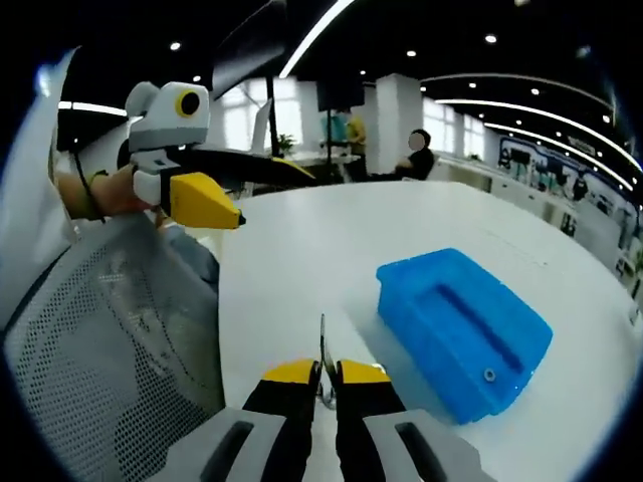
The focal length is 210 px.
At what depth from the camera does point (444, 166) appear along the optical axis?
7.668ft

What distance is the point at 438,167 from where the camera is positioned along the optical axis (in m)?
2.40

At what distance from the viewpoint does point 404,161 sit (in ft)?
6.30

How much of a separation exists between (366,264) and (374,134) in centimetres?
460.9

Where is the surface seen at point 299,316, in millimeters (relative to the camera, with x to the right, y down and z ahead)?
(-26, 64, 218)

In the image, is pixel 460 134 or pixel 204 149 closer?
pixel 204 149

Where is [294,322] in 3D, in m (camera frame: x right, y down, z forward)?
(-0.031, 0.068, 0.211)

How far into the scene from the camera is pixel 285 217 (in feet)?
1.54

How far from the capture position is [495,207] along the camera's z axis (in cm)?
60.3

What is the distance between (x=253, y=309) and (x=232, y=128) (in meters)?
4.14

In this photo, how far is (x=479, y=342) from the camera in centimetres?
16.5

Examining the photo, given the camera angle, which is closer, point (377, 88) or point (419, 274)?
point (419, 274)

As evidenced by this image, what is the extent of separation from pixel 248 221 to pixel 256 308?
28.9 centimetres

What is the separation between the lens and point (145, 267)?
15.1cm

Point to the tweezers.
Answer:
(324, 346)

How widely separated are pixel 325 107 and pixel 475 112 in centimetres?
525.1

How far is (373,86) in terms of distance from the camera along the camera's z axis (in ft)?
11.26

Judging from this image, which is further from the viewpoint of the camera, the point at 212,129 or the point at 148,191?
the point at 212,129
